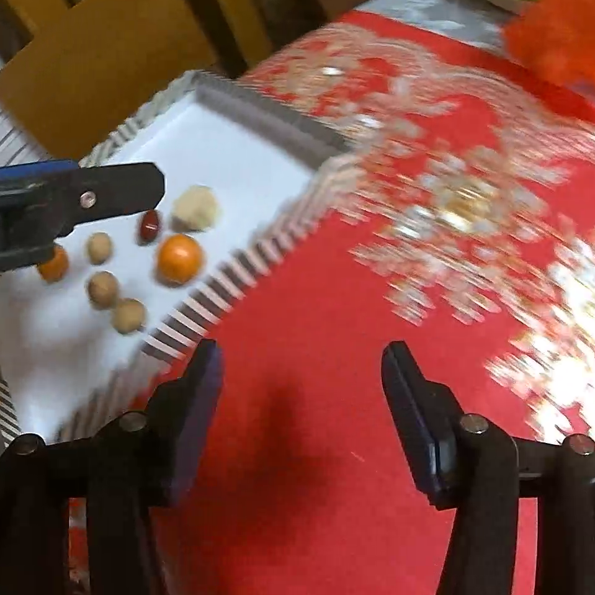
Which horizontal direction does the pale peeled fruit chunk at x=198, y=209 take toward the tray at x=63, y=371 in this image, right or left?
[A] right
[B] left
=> B
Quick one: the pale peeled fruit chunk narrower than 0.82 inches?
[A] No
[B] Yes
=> A
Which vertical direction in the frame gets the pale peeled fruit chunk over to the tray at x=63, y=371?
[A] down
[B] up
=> A
